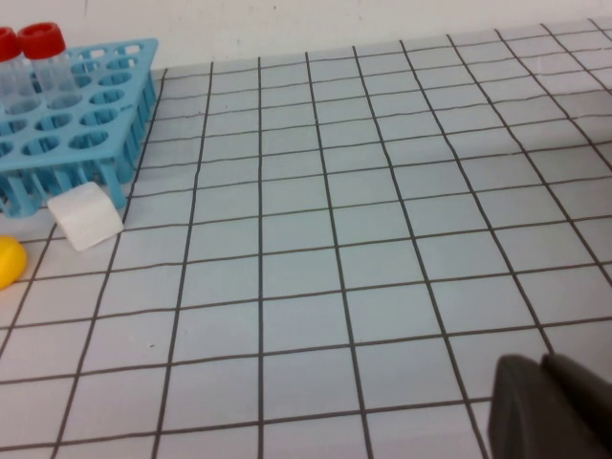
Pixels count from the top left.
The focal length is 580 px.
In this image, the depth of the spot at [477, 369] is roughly 293 mm.
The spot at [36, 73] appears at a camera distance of 425 mm.
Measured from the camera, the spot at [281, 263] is 363 mm away.
